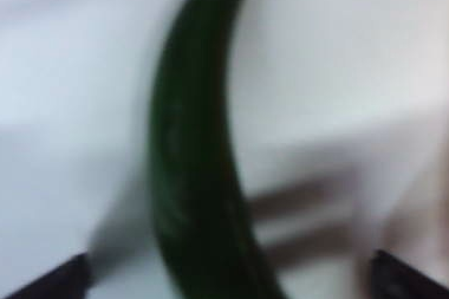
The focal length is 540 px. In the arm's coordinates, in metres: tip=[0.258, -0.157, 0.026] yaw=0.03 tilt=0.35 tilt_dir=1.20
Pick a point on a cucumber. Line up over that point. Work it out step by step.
Cucumber: at (202, 186)
Spot straight below the gripper: (228, 271)
Gap right in the image ≈ -0.007 m
Gap up in the image ≈ 0.023 m
Image right, in the arm's axes = (cos(yaw), sin(yaw)) = (cos(0.03), sin(0.03)) = (1.000, 0.030)
Image up, in the arm's axes = (-sin(yaw), cos(yaw)) = (-0.030, 1.000)
Move = gap right × image right + gap up × image up = -0.007 × (1.000, 0.030) + 0.023 × (-0.030, 1.000) = (-0.008, 0.023) m
New position = tip + move = (0.258, -0.157) + (-0.008, 0.023) = (0.250, -0.134) m
Length of the move = √((-0.008)² + 0.023²) = 0.024 m
Lined up before moving (within 0.02 m)? 0.024 ≥ 0.02, so no
